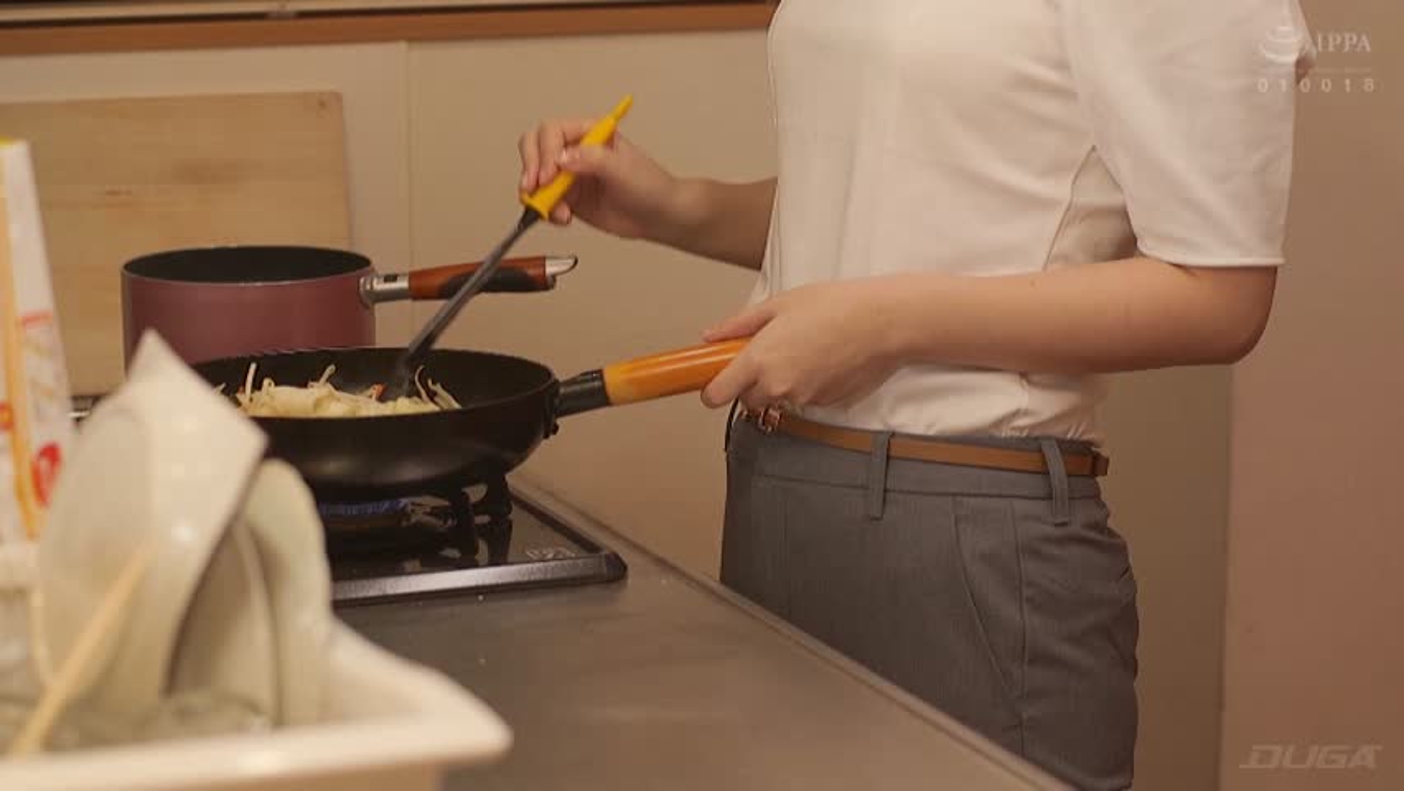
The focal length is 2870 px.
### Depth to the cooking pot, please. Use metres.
~2.18 metres

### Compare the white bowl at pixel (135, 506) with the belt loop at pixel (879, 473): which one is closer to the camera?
the white bowl

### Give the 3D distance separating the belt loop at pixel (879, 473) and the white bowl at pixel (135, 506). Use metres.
~0.90 metres

